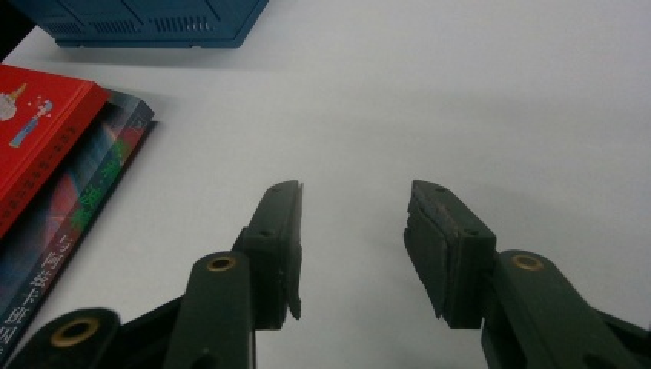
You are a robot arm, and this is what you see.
Which would the camera see as farther away: the point at [444, 17] or the point at [326, 208]? The point at [444, 17] is the farther one.
Using depth, how far is the point at [551, 131] from the point at [489, 225]? No need to be exact. I get 5 cm.
From the point at [464, 131], how far is the point at [326, 208]? No need to be exact. Best guess: 7 cm.
Of the point at [464, 131] and the point at [548, 185], is the latter farther from the camera? No
camera to the point at [489, 225] longer than camera to the point at [297, 145]? No
Find the depth of the point at [551, 131]. No need to be exact. The point at [551, 131] sits about 14 cm away.
Distance of the point at [444, 17] relative to the point at [297, 145]? No need to be exact. Estimated: 11 cm.
